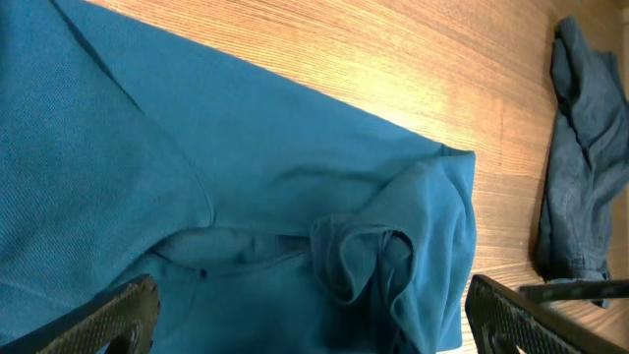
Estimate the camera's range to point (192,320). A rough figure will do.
8in
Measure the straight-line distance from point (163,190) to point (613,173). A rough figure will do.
26in
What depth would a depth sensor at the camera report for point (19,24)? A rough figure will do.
6in
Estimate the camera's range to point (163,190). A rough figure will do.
7in
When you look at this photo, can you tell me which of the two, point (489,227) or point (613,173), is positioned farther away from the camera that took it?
point (613,173)
